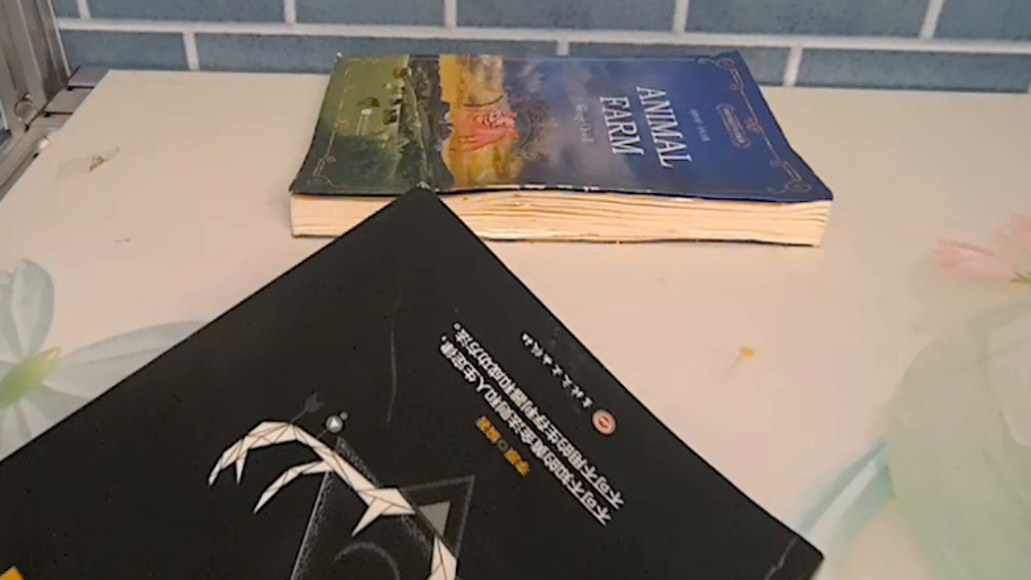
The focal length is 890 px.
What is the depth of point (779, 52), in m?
0.466
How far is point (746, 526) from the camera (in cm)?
22.6
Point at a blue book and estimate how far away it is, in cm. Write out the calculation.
Pixel: (561, 148)
Edges: (313, 139), (790, 148)
Size in pixels = sqrt((790 - 313)^2 + (148 - 139)^2) = 477 px
True size ≈ 21.0 cm
Depth = focal length * true size / size in pixels = 890 * 21.0 / 477 = 39.2 cm
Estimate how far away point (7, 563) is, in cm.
18.0
